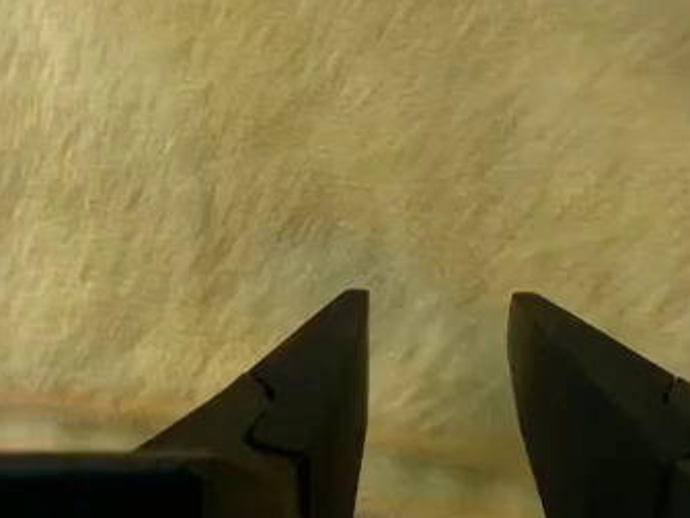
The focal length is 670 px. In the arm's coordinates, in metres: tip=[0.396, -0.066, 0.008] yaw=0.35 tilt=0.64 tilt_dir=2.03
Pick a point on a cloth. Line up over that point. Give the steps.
Cloth: pixel (177, 81)
Where the gripper would land: (453, 336)
Offset right in the picture ≈ -0.058 m
Offset up in the picture ≈ 0.054 m
Picture right, in the arm's axes = (cos(yaw), sin(yaw)) = (cos(0.35), sin(0.35)) = (0.939, 0.343)
Picture up, in the arm's axes = (-sin(yaw), cos(yaw)) = (-0.343, 0.939)
Move = offset right × picture right + offset up × picture up = -0.058 × (0.939, 0.343) + 0.054 × (-0.343, 0.939) = (-0.073, 0.031) m
Target = tip + move = (0.396, -0.066) + (-0.073, 0.031) = (0.323, -0.035) m
Length of the move = √((-0.073)² + 0.031²) = 0.079 m
Lined up to begin with (within 0.02 m)? 0.079 ≥ 0.02, so no
